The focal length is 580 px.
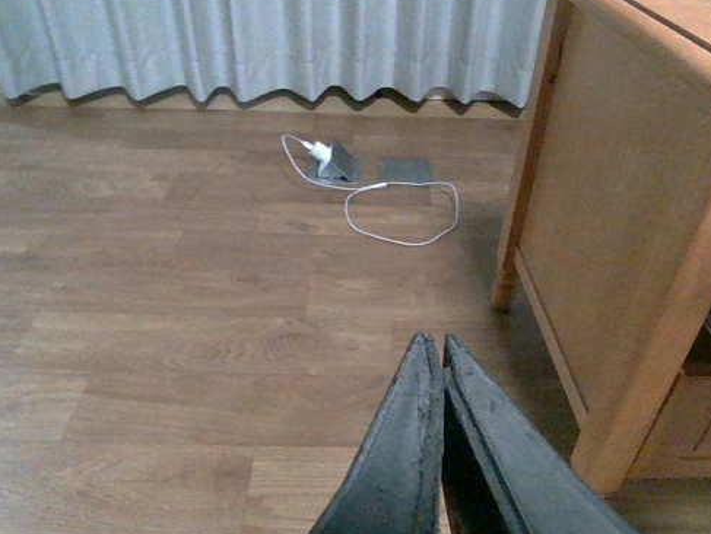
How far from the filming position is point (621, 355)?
1.615ft

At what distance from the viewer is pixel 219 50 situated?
1501 millimetres

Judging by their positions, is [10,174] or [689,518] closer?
[689,518]

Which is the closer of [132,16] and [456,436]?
[456,436]

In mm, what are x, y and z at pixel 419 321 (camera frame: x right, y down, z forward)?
(102, 86, 927)

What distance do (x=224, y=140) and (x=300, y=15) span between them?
375 millimetres

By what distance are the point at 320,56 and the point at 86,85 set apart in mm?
624

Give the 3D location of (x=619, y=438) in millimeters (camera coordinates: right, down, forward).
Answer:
(237, 154, 520)

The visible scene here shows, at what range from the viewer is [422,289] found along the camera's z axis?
99.0 cm

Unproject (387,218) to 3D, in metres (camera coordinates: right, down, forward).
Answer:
(0.064, -0.099, 1.166)

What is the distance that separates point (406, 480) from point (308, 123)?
151.7 cm

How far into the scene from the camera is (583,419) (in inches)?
23.42

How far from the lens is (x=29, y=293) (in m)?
0.96

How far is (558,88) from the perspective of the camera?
65.8 centimetres

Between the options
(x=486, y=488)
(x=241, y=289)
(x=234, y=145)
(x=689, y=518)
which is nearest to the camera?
(x=486, y=488)

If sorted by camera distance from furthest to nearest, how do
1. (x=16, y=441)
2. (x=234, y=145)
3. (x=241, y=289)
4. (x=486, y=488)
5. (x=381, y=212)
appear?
(x=234, y=145), (x=381, y=212), (x=241, y=289), (x=16, y=441), (x=486, y=488)

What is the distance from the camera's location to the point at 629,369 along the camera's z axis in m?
0.48

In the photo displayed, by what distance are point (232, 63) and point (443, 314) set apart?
965mm

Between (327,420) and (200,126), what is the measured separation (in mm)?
983

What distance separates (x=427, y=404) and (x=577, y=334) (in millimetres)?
579

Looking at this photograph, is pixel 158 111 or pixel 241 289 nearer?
pixel 241 289

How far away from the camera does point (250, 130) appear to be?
147.8 centimetres

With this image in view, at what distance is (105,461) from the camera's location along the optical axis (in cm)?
71.5
